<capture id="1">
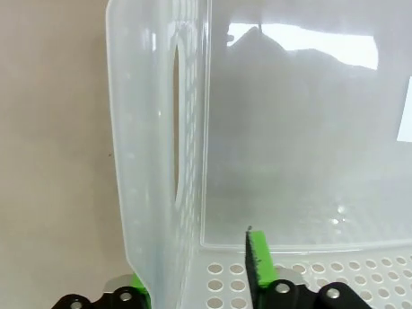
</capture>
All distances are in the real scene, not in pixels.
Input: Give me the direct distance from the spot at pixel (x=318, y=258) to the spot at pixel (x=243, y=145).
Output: 0.083 m
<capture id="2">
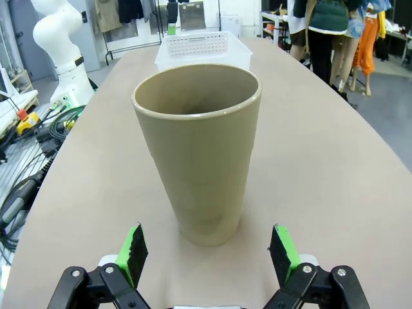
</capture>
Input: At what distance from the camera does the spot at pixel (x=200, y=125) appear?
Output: 0.120 m
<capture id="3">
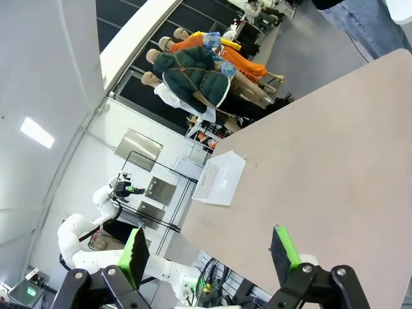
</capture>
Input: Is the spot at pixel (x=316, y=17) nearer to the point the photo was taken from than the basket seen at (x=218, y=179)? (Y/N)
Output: N
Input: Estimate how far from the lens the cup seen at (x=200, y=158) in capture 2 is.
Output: 0.137 m
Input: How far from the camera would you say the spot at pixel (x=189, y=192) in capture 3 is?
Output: 4.403 m
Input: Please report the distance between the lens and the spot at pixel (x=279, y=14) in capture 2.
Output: 2.524 m
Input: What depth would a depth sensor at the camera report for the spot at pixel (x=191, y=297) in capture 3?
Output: 0.966 m
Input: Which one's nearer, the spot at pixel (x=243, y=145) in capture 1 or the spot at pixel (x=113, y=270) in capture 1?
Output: the spot at pixel (x=243, y=145) in capture 1
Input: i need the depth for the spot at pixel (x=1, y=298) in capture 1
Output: 0.209 m
